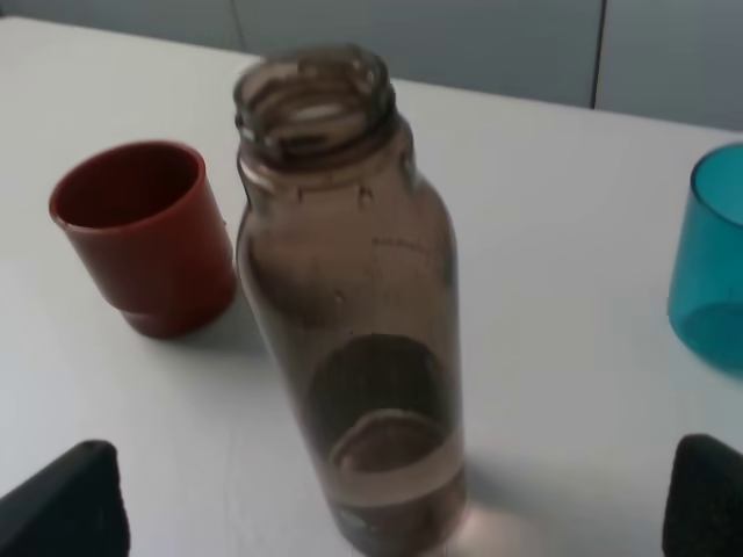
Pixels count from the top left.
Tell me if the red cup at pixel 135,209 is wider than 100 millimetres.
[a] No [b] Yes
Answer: [a]
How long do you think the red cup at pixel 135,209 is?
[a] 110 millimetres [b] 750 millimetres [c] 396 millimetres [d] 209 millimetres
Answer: [a]
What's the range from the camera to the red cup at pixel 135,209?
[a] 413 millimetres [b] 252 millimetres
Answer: [a]
